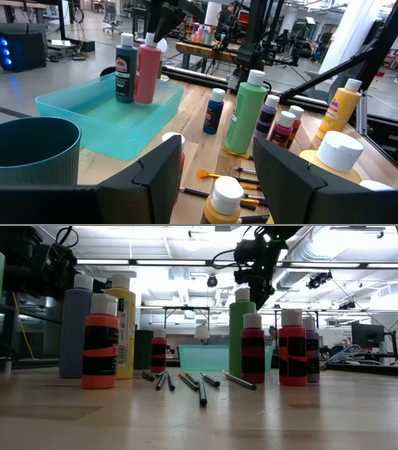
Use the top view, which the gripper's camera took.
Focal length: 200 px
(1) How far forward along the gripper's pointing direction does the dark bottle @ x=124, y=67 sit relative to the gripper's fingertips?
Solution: 39 cm
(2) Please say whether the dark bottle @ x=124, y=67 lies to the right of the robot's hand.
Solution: No
